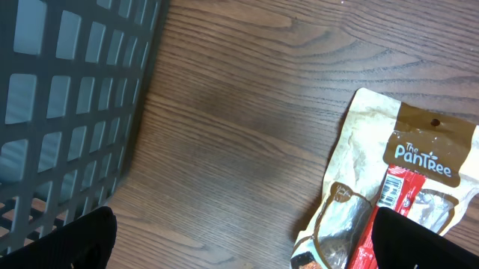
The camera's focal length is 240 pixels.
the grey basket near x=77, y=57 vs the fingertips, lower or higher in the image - Higher
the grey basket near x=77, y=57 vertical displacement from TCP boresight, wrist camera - Up by 5.1 centimeters
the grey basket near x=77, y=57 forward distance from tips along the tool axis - 7.7 centimeters
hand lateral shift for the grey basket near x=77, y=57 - Left by 9.5 centimeters
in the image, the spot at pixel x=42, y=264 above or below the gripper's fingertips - Below
